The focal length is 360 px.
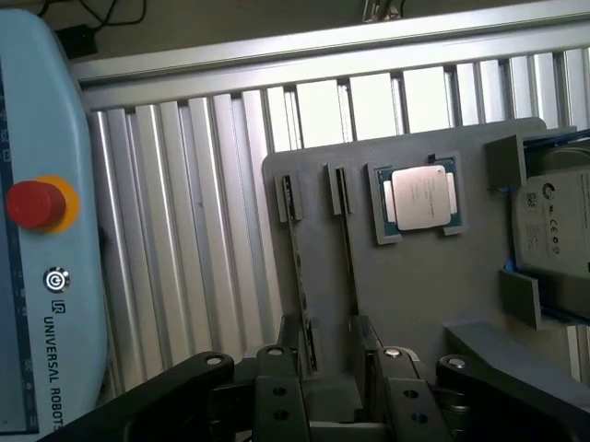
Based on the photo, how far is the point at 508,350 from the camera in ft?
0.71

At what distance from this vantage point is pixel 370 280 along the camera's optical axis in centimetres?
26.7

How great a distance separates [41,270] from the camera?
0.24 meters

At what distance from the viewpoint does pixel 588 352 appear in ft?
0.91

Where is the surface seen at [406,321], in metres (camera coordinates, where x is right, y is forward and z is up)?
(0.083, 0.268, -0.072)

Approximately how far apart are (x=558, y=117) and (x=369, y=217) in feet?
0.54

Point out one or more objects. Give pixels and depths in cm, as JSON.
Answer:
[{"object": "grey fixture plate", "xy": [415, 285], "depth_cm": 26.6}, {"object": "hard drive", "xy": [558, 221], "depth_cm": 21.2}, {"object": "processor", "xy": [419, 198], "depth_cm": 24.9}, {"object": "red button", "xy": [36, 203], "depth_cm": 21.4}]

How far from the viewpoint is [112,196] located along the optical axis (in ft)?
0.90

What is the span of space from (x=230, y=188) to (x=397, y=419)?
22.3 cm

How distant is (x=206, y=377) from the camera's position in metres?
0.10

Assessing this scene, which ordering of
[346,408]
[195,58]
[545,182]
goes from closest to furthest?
[545,182] → [346,408] → [195,58]

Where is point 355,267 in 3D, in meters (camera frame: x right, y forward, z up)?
(0.045, 0.266, -0.031)

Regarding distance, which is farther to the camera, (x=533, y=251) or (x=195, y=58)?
(x=195, y=58)

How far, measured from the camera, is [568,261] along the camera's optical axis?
0.21m

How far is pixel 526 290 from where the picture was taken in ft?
0.77

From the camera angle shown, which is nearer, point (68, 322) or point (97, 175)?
point (68, 322)

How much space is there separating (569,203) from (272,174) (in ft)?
0.60

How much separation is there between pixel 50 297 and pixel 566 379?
29.9 centimetres
